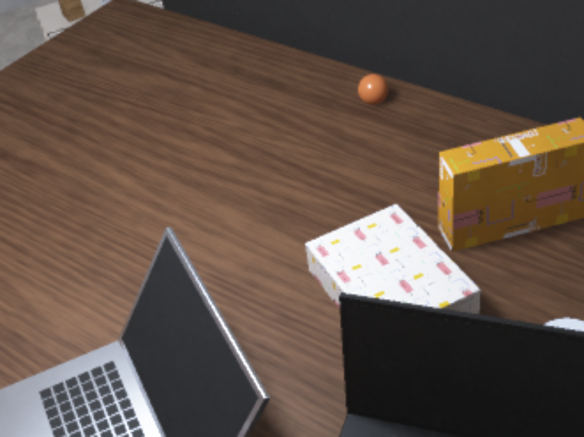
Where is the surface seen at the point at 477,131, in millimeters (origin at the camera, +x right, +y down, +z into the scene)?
(334, -157, 1594)

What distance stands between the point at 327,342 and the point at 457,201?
0.935 ft

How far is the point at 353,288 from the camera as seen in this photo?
49.52 inches

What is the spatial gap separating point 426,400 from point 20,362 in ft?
2.002

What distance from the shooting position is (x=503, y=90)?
1777mm

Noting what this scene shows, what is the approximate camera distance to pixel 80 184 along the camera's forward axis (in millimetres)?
1611

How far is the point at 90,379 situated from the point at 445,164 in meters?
0.599

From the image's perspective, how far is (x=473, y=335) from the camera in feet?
3.275

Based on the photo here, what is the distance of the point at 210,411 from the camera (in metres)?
1.066

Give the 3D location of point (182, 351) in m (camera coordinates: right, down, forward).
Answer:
(-0.142, 0.173, 1.139)

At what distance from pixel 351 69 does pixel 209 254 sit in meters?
0.570

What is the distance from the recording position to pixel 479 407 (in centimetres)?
106.5

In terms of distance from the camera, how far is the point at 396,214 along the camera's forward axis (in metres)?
1.365

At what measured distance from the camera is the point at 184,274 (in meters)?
1.159
